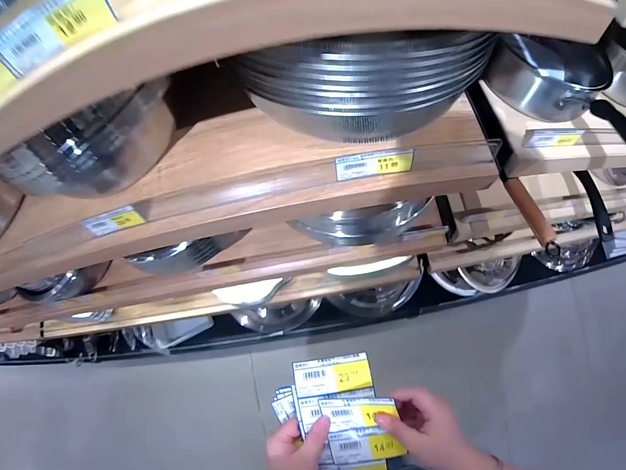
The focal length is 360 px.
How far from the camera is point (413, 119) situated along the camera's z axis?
0.33 meters

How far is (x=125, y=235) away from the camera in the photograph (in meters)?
0.38

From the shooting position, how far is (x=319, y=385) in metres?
0.34

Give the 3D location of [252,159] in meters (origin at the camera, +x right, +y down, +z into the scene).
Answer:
(-0.069, -0.084, 0.390)

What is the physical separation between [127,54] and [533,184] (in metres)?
0.67

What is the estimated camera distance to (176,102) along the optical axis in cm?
40.2

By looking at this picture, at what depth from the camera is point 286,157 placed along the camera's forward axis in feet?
1.27

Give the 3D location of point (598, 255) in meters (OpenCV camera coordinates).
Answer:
(1.092, 0.057, 1.042)

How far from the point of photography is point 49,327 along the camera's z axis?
2.674 ft

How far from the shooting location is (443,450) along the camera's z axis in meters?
0.27

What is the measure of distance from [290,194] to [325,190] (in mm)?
37

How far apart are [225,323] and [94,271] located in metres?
0.50

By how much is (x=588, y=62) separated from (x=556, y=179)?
32.3 cm

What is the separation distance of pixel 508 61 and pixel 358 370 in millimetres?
382

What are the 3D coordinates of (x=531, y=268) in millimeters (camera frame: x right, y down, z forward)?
(764, 108, 1072)

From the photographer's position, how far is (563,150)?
1.106ft

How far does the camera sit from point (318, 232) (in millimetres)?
556
